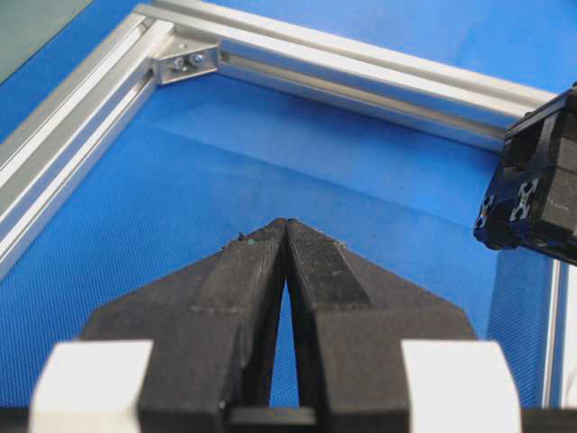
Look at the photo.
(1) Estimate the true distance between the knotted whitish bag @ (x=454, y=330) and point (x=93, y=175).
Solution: This photo doesn't show any knotted whitish bag.
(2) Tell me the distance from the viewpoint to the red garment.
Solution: I can't spot any red garment.
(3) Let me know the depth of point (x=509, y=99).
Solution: Its depth is about 31.1 cm.
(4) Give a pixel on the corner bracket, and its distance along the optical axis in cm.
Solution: (x=187, y=61), 33.8 cm
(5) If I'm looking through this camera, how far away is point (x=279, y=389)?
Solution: The depth is 23.3 cm.
